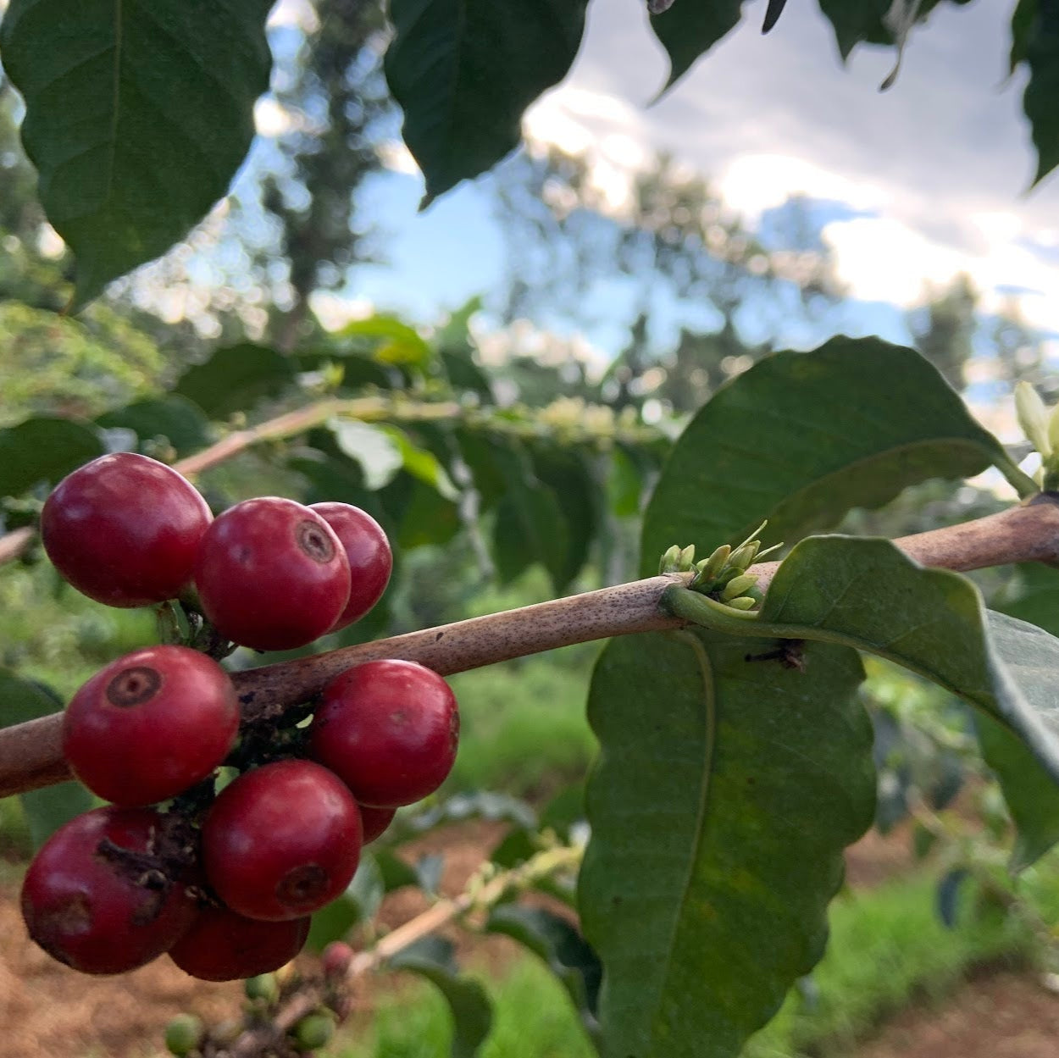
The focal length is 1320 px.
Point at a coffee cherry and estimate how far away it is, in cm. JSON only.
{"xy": [149, 724], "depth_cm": 10.3}
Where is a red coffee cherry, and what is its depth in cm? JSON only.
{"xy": [102, 893], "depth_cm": 10.4}
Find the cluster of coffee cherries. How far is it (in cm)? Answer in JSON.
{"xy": [195, 728], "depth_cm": 10.5}
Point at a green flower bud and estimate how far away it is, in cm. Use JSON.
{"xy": [1034, 418], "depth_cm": 15.1}
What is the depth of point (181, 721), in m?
0.104
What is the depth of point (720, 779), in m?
0.148
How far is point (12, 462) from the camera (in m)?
0.178
